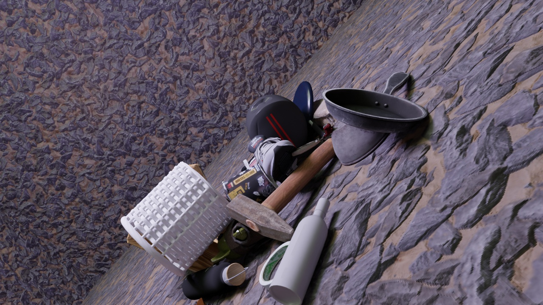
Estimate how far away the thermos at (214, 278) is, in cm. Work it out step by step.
Edges: (183, 292), (246, 268)
Actual size across the view ≈ 14.5 cm
Size in the image = √((246 - 183)² + (292 - 268)²) = 67 px
Focal length ≈ 390 px
Depth = focal length · actual size / size in the image = 390 · 14.5 / 67 = 84.4 cm
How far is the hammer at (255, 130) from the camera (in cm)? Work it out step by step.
Edges: (279, 96), (249, 166)
Actual size across the view ≈ 27.7 cm
Size in the image = √((279 - 249)² + (166 - 96)²) = 76 px
Depth = focal length · actual size / size in the image = 390 · 27.7 / 76 = 142.1 cm
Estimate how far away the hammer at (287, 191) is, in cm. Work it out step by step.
Edges: (230, 215), (334, 151)
Actual size across the view ≈ 26.2 cm
Size in the image = √((334 - 230)² + (215 - 151)²) = 122 px
Depth = focal length · actual size / size in the image = 390 · 26.2 / 122 = 83.8 cm
